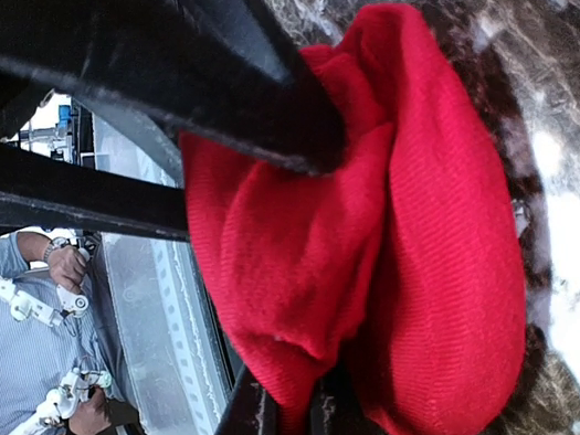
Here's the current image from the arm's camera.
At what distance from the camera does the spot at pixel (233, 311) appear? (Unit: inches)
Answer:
2.5 inches from the camera.
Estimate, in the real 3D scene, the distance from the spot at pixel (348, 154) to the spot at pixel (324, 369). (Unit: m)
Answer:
Straight line: 0.039 meters.
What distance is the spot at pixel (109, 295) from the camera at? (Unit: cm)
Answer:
Close to 83.9 centimeters.
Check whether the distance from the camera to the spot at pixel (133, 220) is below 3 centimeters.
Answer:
no
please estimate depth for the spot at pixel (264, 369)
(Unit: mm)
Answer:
Looks like 62 millimeters.
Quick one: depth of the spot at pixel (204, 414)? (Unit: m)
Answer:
Approximately 0.186 meters.
